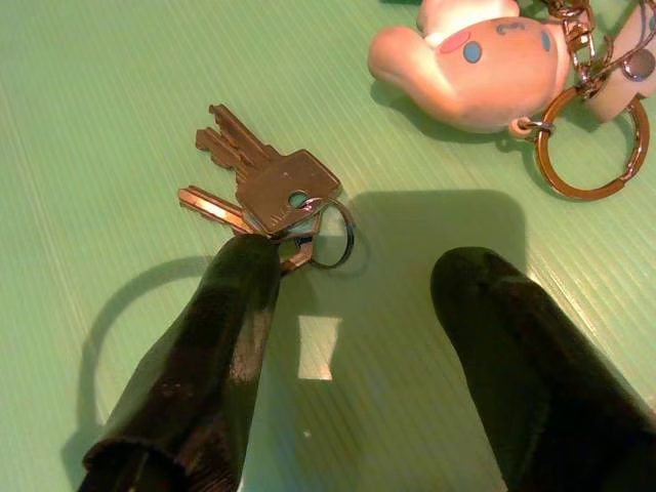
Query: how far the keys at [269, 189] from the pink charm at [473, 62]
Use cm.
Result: 6.4 centimeters.
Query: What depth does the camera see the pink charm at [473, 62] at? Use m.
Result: 0.098 meters.
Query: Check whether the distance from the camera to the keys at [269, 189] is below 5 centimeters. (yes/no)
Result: No.
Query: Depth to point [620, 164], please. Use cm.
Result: 11.2 centimeters.
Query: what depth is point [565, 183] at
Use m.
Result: 0.108 meters.
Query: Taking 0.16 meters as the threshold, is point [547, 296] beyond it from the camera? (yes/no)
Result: No.
